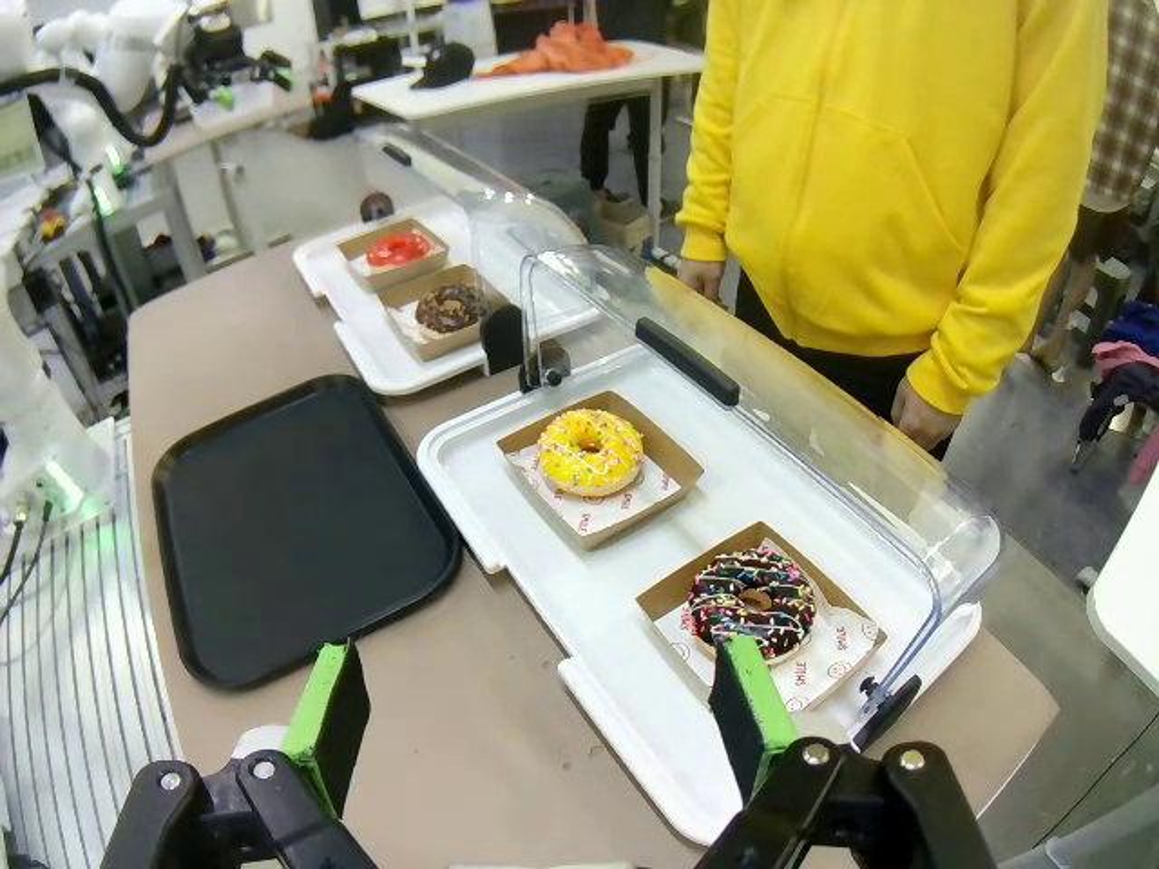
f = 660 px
> Tell me the width of the yellow donut at (589, 448) in the real world.
1) 88 mm 2) 54 mm
1) 88 mm
> Of the multicoloured-sprinkle donut at (754, 592) and the black tray, which is a longer way from the camera?
1) the multicoloured-sprinkle donut 2) the black tray
2) the black tray
> The chocolate donut at (457, 306) — depth?
1) 2519 mm 2) 770 mm 3) 1393 mm
2) 770 mm
